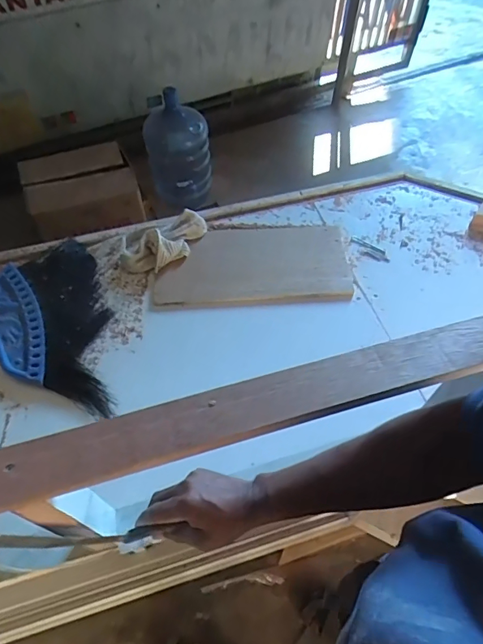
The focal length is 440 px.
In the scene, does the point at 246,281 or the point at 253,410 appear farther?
the point at 246,281

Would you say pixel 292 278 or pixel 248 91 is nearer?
pixel 292 278

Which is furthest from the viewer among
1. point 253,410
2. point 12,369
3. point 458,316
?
point 458,316

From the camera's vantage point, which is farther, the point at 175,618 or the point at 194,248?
the point at 175,618

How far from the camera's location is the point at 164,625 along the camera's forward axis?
117.7cm

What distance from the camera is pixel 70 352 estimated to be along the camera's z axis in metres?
0.747

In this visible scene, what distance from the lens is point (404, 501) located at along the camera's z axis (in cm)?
45.8

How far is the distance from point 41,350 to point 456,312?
0.745m

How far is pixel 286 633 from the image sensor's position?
116.0 cm

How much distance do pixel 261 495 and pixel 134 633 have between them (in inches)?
37.92

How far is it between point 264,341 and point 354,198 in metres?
0.419

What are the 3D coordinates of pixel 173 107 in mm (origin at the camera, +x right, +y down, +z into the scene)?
(-290, -913, 1893)

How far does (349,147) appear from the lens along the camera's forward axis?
105.41 inches

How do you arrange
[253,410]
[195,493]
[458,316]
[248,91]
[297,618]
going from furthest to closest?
[248,91] → [297,618] → [458,316] → [195,493] → [253,410]

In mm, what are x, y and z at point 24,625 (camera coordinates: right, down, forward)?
(-554, 775, 1136)

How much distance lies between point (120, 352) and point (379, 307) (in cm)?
46.9

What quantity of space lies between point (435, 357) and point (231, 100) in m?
2.263

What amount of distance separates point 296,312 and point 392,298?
0.611 ft

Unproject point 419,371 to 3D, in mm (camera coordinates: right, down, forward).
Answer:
(167, 46, 416)

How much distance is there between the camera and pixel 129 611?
3.907 feet

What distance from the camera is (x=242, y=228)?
36.34 inches

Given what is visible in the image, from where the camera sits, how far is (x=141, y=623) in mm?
1181

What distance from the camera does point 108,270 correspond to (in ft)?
2.813
